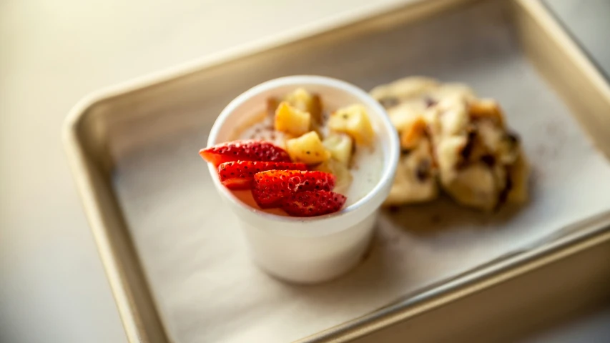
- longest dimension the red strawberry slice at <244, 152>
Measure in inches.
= 1.6
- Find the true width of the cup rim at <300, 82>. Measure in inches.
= 3.7
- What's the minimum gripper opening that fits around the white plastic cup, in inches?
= 4.1
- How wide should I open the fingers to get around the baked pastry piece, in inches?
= 2.9
